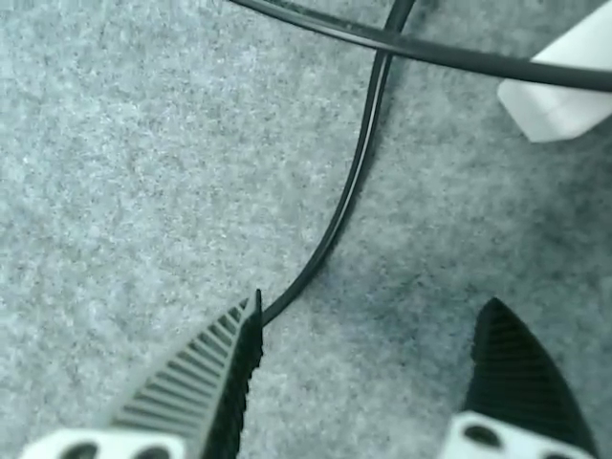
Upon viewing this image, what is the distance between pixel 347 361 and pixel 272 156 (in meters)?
0.085

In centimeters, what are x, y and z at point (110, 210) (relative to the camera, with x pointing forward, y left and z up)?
(18.0, 7.8, 0.6)

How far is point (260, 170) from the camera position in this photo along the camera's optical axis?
0.168m

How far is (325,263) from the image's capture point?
6.40 inches

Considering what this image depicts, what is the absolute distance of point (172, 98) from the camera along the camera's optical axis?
0.167 meters

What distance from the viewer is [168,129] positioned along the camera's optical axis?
0.558 ft

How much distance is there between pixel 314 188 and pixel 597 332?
4.44 inches

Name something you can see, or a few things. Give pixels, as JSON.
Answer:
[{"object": "thin black cord", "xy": [350, 190]}]

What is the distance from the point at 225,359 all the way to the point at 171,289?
0.314 feet

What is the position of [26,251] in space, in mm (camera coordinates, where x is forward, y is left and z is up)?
(188, 118, -11)

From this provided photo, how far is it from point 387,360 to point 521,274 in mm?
58

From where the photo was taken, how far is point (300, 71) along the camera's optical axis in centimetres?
15.8

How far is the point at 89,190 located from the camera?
179 mm

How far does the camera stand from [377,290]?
161 millimetres

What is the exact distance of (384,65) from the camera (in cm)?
14.0
